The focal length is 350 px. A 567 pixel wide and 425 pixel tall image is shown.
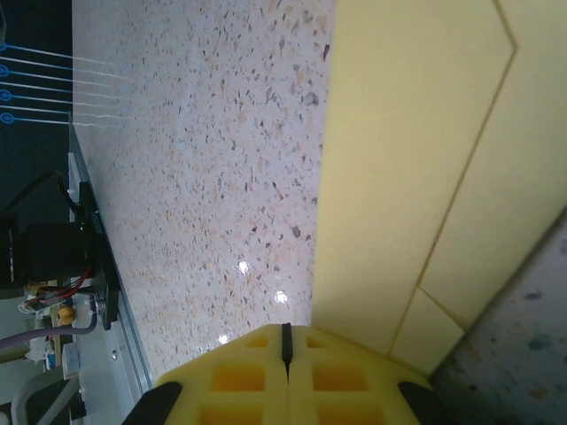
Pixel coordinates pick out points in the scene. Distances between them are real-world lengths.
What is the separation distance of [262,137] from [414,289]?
0.225 feet

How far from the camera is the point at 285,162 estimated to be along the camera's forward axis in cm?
10.3

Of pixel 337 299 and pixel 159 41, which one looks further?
pixel 159 41

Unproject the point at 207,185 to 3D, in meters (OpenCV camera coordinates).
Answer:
(-0.033, -0.013, 0.148)

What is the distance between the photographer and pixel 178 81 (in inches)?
6.66

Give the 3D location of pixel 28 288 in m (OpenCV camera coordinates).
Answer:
(-0.263, 0.074, 0.353)

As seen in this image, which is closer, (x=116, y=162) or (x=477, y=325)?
(x=477, y=325)

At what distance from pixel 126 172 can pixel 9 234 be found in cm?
16.6

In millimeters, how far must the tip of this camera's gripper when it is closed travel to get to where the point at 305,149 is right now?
53

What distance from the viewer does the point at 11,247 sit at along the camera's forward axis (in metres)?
0.34

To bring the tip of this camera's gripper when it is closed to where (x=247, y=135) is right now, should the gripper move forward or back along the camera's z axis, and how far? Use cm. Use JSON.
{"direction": "forward", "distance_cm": 2.7}

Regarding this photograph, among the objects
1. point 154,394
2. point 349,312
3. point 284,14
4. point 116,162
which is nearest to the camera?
point 154,394

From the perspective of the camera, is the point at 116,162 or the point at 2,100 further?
the point at 2,100

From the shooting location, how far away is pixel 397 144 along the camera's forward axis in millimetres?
65

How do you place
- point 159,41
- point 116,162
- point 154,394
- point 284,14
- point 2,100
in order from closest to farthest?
1. point 154,394
2. point 284,14
3. point 159,41
4. point 116,162
5. point 2,100

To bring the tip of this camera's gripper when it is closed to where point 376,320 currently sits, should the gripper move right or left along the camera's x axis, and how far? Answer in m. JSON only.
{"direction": "right", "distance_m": 0.018}

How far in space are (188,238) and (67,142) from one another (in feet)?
1.84

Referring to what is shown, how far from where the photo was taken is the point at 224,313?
0.471 feet

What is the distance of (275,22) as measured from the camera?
102mm

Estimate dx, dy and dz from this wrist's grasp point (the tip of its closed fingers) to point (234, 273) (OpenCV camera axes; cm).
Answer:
(-2.1, -1.3, 4.1)

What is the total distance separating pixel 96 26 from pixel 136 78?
16.8cm

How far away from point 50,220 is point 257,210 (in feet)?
2.18

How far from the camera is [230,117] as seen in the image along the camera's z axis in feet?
0.42

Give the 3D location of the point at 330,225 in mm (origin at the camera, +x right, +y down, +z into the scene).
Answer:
(11, 2, 82)

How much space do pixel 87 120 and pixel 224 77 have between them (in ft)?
1.25

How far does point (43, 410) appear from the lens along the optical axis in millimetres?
1475

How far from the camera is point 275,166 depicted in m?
0.11
